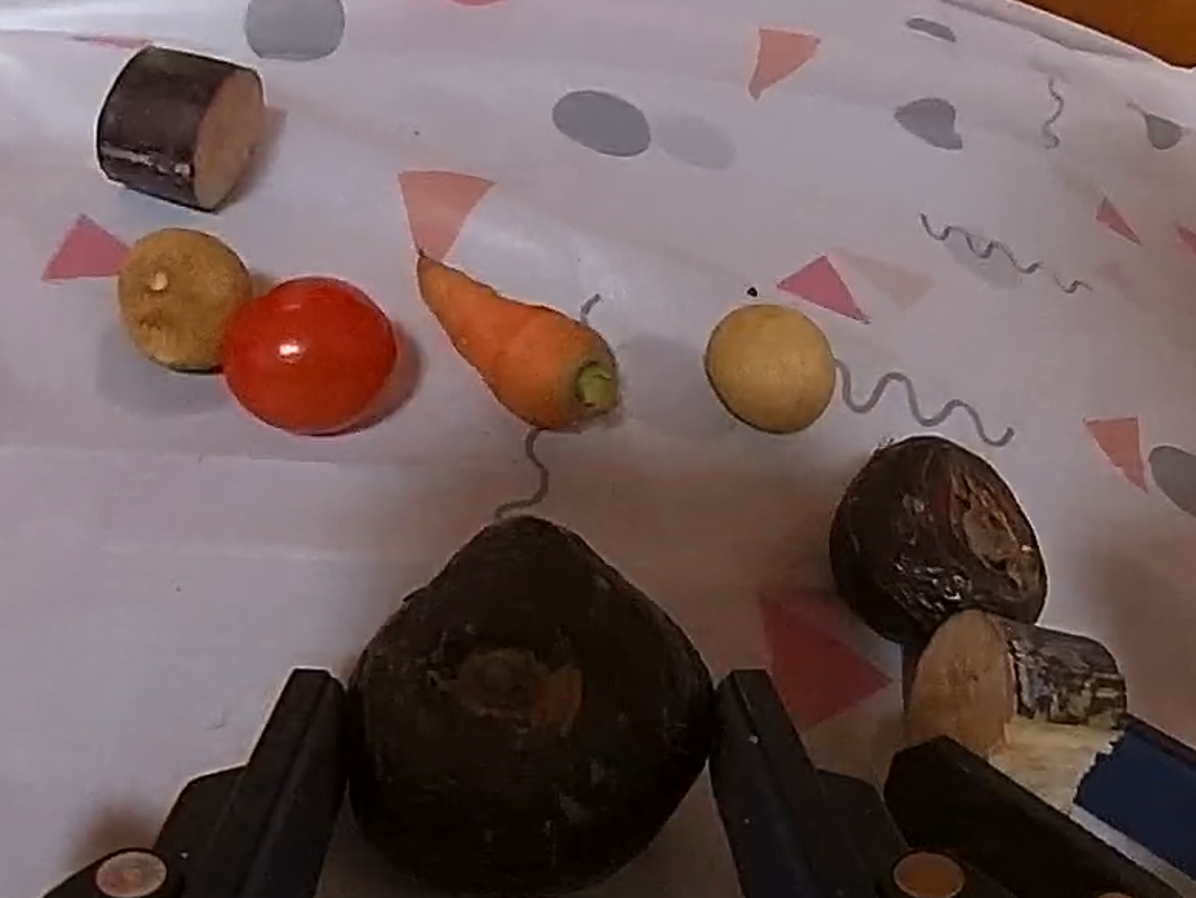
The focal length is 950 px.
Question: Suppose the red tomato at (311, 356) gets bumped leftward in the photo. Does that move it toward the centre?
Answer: no

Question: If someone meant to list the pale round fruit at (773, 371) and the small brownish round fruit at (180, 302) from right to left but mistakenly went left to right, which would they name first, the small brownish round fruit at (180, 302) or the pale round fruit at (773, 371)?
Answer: the small brownish round fruit

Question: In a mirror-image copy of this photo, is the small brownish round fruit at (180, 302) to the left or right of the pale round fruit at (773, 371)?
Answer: right

